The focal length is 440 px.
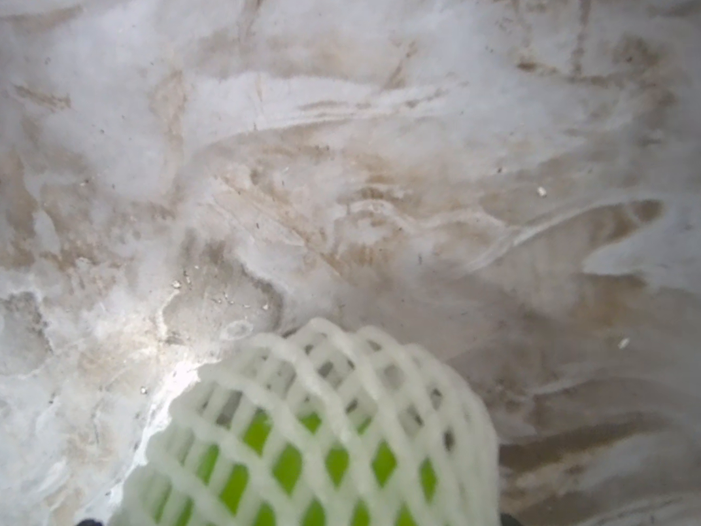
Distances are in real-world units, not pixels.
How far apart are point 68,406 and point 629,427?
15.6 cm

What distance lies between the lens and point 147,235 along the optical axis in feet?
0.395

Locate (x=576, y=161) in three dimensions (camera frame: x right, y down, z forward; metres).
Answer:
(0.053, -0.022, 0.115)

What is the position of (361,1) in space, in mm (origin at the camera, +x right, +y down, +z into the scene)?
(2, -61, 115)

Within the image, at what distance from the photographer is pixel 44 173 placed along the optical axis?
121mm

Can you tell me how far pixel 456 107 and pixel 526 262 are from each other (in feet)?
0.130

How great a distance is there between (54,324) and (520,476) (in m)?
0.139

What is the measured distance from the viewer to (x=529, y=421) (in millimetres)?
118

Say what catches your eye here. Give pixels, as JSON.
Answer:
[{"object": "white diamond-mesh foam net", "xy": [330, 362]}]

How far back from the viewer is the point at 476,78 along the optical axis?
4.52 inches

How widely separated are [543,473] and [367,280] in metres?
0.065

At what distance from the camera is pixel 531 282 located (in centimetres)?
11.7

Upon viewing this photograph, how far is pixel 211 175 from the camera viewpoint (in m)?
0.119

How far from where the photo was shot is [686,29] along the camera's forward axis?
11.2 centimetres

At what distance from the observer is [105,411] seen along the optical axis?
12.4 centimetres
